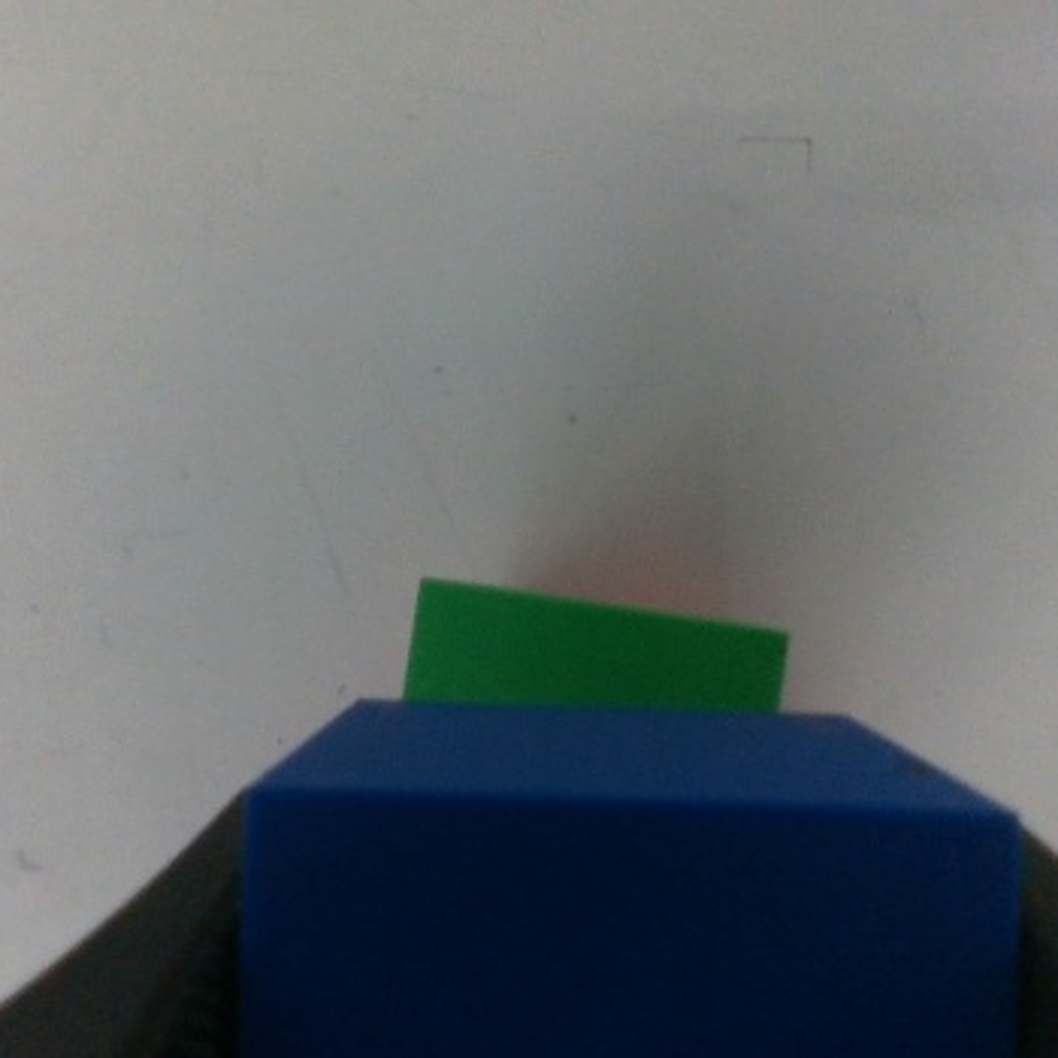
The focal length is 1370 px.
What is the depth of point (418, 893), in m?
0.112
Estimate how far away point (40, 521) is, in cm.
28.7
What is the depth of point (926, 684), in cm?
28.0
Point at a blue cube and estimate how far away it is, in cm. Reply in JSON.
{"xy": [578, 896], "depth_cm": 11.4}
